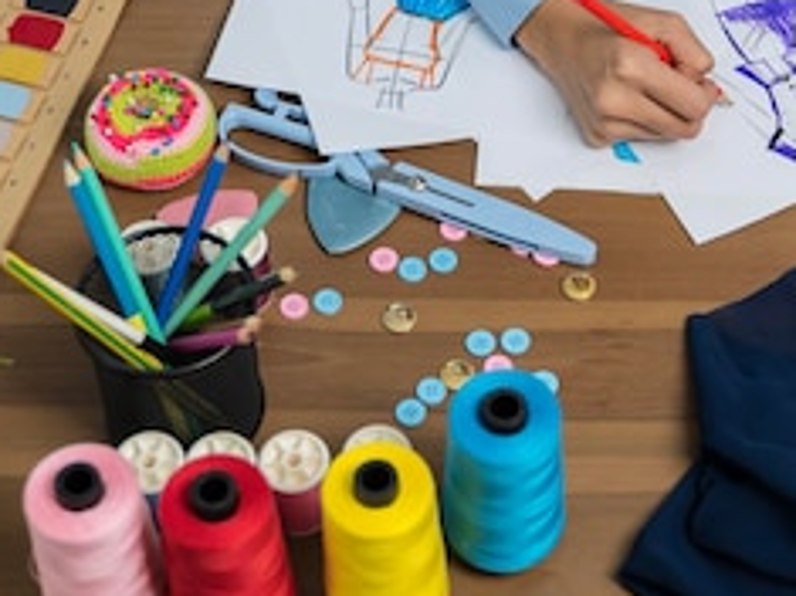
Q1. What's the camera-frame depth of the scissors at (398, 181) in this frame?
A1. About 1130 millimetres.

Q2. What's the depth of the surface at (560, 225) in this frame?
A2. About 1121 millimetres.

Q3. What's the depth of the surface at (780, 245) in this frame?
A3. About 1119 millimetres.

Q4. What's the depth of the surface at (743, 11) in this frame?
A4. About 1200 millimetres.

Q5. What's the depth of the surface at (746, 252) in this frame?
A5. About 1117 millimetres.

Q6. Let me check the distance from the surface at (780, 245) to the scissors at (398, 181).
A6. About 150 millimetres.

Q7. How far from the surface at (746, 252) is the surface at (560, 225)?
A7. About 72 millimetres.

